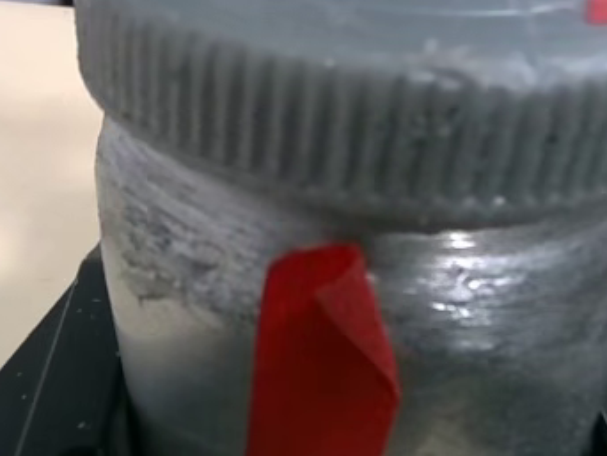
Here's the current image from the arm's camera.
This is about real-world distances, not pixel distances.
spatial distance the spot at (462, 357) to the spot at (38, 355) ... 3.8cm
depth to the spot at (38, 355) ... 6.5cm
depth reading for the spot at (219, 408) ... 5.7cm
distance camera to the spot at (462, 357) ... 5.5cm
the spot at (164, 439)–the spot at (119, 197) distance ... 2.1cm
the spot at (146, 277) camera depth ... 5.6cm
